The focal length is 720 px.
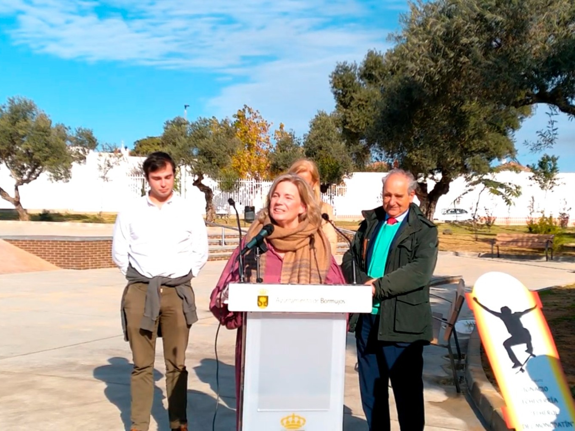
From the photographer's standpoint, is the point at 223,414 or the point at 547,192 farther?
the point at 547,192

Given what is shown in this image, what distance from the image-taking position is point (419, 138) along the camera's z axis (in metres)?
10.2

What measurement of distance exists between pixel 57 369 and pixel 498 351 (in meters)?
4.30

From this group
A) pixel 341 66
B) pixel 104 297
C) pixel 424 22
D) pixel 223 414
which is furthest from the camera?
pixel 341 66

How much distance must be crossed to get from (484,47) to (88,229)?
23.4 meters

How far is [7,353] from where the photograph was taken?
7.53 meters

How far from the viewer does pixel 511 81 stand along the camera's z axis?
7731 millimetres

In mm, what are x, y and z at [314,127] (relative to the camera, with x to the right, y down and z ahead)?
(1398, -4485, 36567)

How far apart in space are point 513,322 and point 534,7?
436 centimetres

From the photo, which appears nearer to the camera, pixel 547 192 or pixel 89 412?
pixel 89 412

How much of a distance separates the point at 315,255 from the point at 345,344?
0.64 m

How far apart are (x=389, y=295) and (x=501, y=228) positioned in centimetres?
3803

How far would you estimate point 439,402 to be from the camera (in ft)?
19.5

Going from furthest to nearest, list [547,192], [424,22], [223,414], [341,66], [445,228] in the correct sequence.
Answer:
[547,192] → [445,228] → [341,66] → [424,22] → [223,414]

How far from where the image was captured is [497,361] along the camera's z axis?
443 centimetres

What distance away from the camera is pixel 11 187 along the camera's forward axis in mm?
45082

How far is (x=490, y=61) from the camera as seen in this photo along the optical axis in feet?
26.0

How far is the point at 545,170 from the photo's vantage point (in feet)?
138

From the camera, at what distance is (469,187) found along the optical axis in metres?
41.8

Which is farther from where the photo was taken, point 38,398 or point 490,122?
point 490,122

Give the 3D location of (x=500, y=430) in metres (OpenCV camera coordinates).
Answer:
(1.48, 1.49, 4.89)

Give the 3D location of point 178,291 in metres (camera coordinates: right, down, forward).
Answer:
(-0.70, 0.49, 4.63)

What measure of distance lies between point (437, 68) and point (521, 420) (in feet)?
16.8
